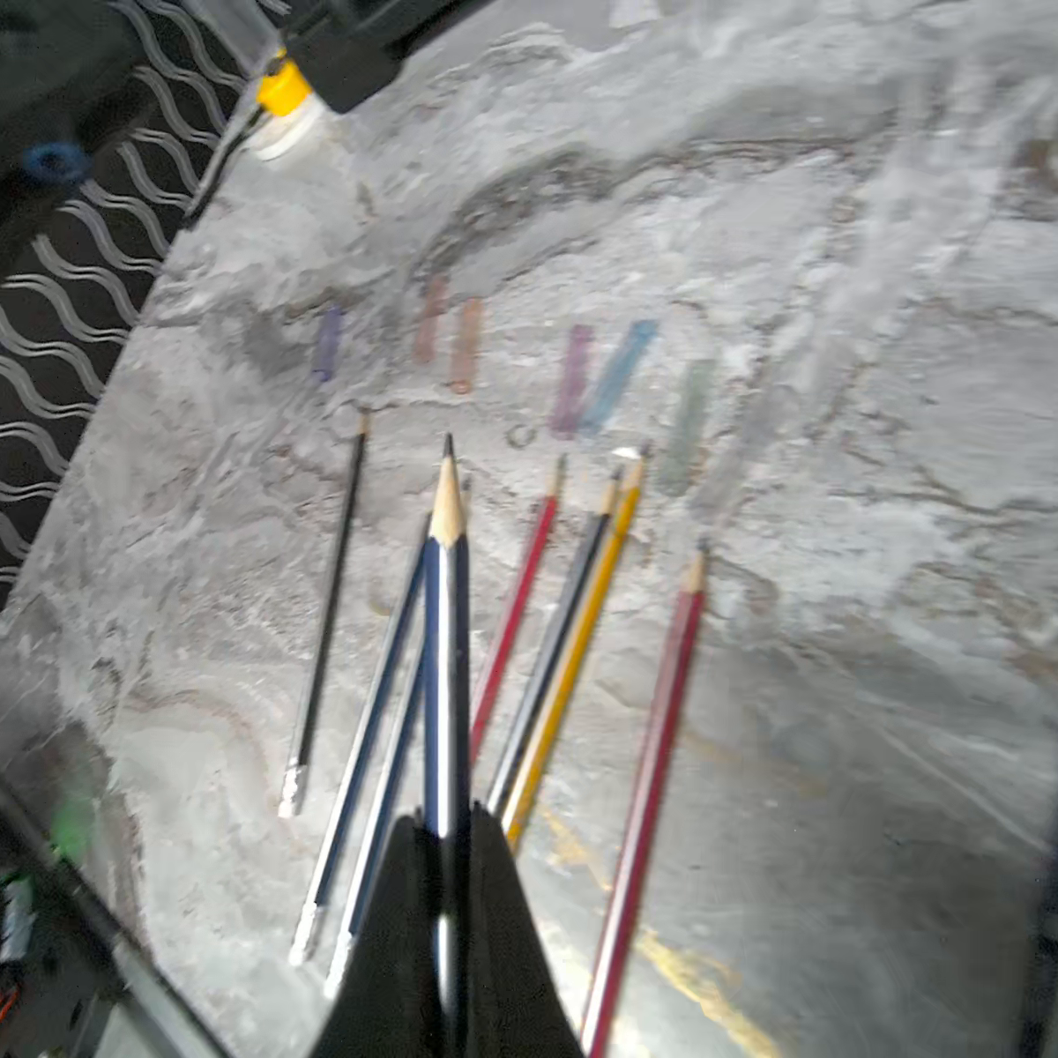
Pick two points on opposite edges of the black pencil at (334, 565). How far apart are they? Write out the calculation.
Real size: about 18.5 cm
Edges: (288, 816), (363, 412)
Size in pixels = sqrt((363 - 288)^2 + (816 - 412)^2) = 411 px
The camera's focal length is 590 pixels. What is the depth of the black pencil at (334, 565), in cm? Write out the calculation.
Depth = focal length * real size / size in pixels = 590 * 18.5 / 411 = 26.6 cm
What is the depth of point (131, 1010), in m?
0.261
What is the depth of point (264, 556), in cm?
32.7
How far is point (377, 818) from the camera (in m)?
0.222
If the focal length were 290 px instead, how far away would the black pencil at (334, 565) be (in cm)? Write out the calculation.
Depth = focal length * real size / size in pixels = 290 * 18.5 / 411 = 13.1 cm
